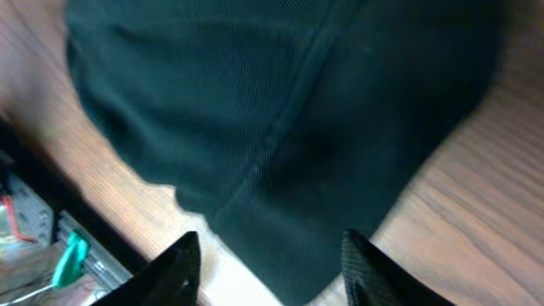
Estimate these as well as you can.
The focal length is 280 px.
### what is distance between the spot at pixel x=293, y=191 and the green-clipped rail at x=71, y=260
0.26 metres

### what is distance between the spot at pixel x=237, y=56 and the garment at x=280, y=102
0.04 metres

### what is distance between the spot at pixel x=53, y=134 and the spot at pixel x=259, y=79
0.25 metres

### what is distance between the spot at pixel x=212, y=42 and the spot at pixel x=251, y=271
0.17 metres

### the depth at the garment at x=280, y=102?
0.16 metres

